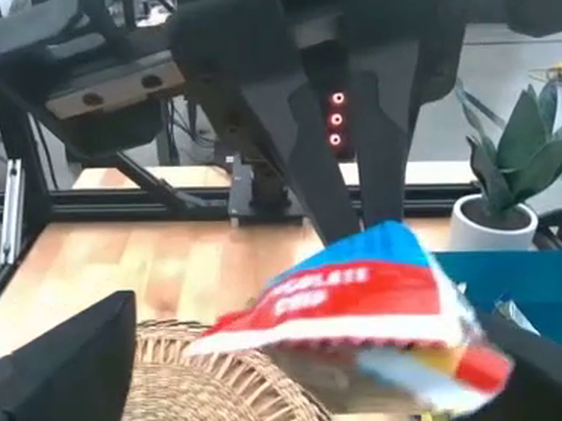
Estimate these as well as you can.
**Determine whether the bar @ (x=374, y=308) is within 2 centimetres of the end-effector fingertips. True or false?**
false

